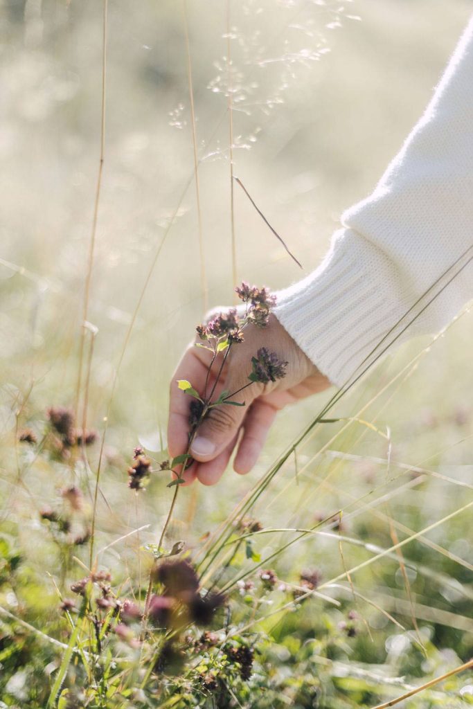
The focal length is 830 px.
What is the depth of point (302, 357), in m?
0.661
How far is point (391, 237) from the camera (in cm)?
65.4
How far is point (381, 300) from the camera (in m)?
0.681
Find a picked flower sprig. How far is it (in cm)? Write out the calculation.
Pixel: (224, 343)
Opposite edges: (182, 480), (264, 288)
Size in the image = sqrt((264 - 182)^2 + (480 - 288)^2) = 209 px
Actual size ≈ 13.9 cm
Distance = focal length * actual size / size in the image = 830 * 13.9 / 209 = 55.2 cm
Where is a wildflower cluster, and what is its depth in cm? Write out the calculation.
Pixel: (181, 597)
Opposite edges: (154, 571), (208, 623)
Size in the image = sqrt((208 - 154)^2 + (623 - 571)^2) = 75 px
Actual size ≈ 4.9 cm
Distance = focal length * actual size / size in the image = 830 * 4.9 / 75 = 54.2 cm
